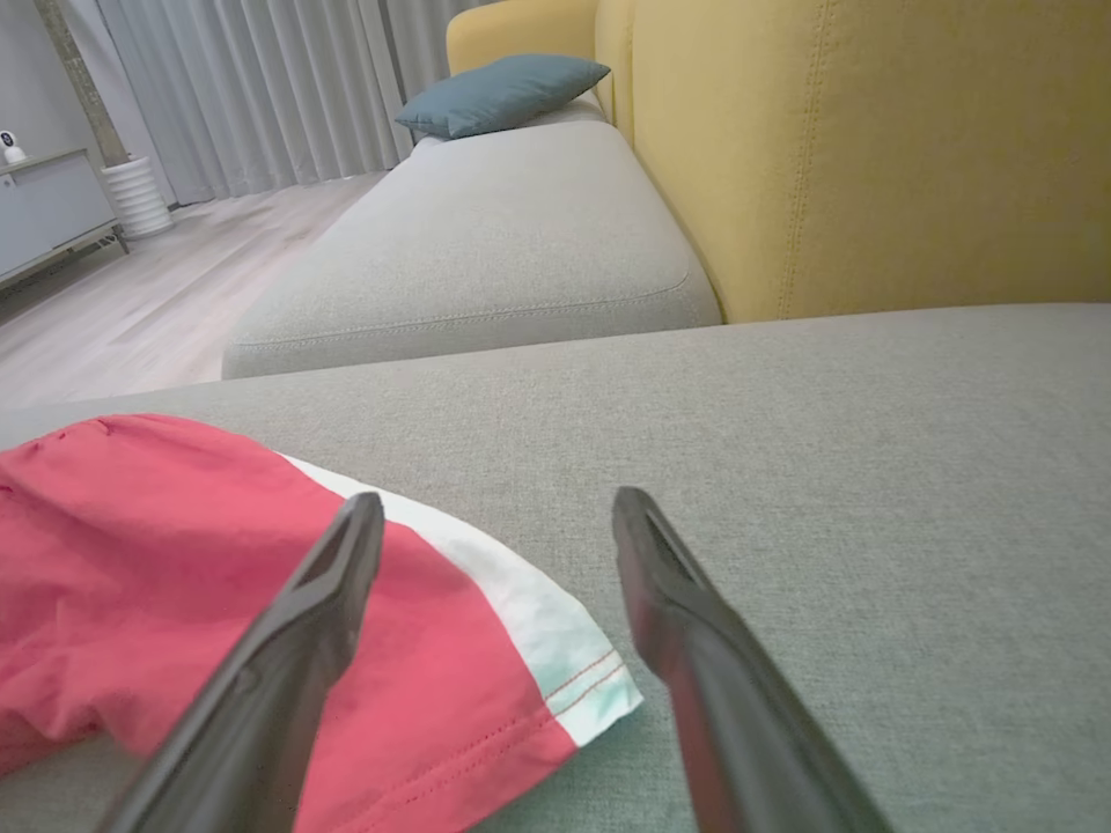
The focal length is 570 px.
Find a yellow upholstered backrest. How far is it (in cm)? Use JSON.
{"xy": [912, 152], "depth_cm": 39.8}
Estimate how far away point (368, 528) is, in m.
0.097
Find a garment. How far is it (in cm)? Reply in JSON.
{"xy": [32, 597], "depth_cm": 23.5}
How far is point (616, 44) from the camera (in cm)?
140.9
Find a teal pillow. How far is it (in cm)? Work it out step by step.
Location: (512, 90)
Endpoints: (411, 128), (593, 62)
Size in the image = √((593 - 411)² + (128 - 62)²) = 194 px
Physical size ≈ 51.7 cm
Distance = focal length × physical size / size in the image = 570 × 51.7 / 194 = 151.9 cm
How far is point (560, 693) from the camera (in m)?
0.168
